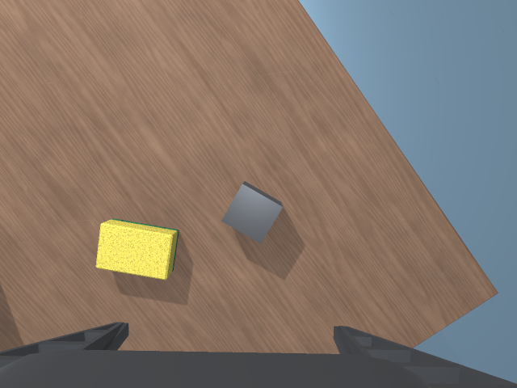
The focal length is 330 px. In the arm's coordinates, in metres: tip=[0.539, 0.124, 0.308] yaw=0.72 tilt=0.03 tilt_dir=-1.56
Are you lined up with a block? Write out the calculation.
Block: at (252, 212)
Going straight down, the gripper lands at: (253, 217)
Offset right in the image: about -0.002 m
Offset up in the image: about 0.006 m
Image right, in the arm's axes = (cos(yaw), sin(yaw)) = (cos(0.72), sin(0.72)) = (0.752, 0.659)
Image up, in the arm's axes = (-sin(yaw), cos(yaw)) = (-0.659, 0.752)
Move = offset right * image right + offset up * image up = -0.002 * (0.752, 0.659) + 0.006 * (-0.659, 0.752) = (-0.005, 0.003) m
Goal = tip + move = (0.539, 0.124) + (-0.005, 0.003) = (0.534, 0.127) m
Length of the move = sqrt((-0.005)^2 + 0.003^2) = 0.006 m
Lined up (within 0.02 m)? 0.006 < 0.02, so yes
